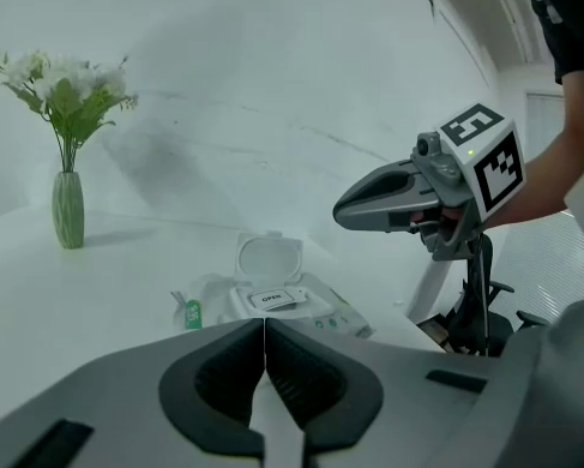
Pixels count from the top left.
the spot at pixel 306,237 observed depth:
24 inches.
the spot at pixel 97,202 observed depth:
13 inches.
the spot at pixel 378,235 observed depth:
30 inches.
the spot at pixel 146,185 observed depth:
14 inches.
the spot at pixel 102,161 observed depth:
12 inches.
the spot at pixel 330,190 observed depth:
23 inches.
